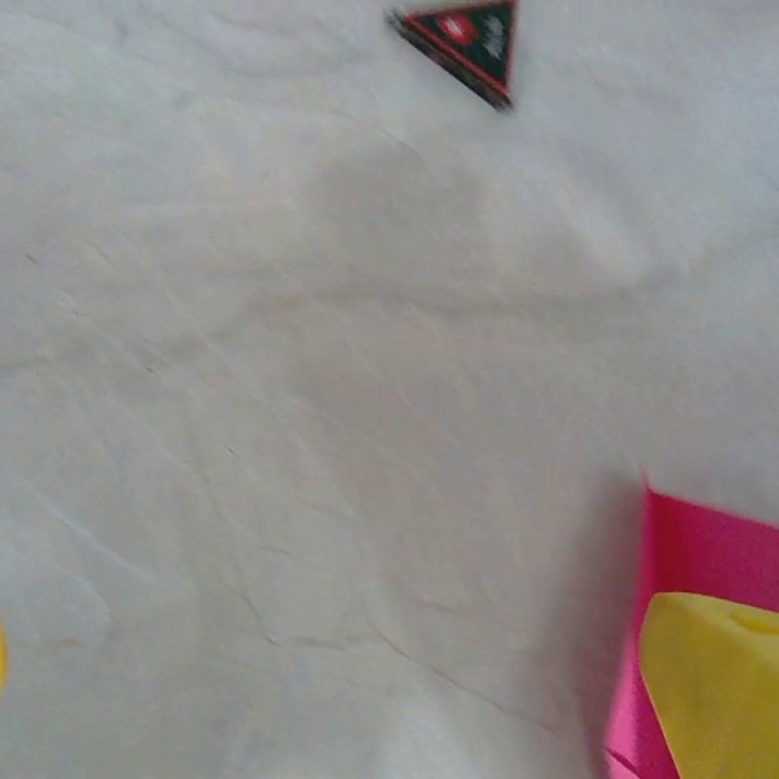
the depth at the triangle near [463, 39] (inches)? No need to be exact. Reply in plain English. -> The scene depth at the triangle near [463, 39] is 11 inches.
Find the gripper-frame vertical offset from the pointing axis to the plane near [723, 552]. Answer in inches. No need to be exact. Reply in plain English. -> The gripper's vertical error to the plane near [723, 552], expressed in its own frame, is 3 inches down.
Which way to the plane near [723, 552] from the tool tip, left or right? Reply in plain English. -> To grasp the plane near [723, 552], the jaws have to slide right.
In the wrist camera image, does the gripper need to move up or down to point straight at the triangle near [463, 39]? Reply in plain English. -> In this camera frame, the fingers aim at the triangle near [463, 39] once they move up.
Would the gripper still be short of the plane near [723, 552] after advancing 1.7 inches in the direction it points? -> yes
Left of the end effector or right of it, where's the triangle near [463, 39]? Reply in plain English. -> Compared with the jaws, the triangle near [463, 39] is off to the right.
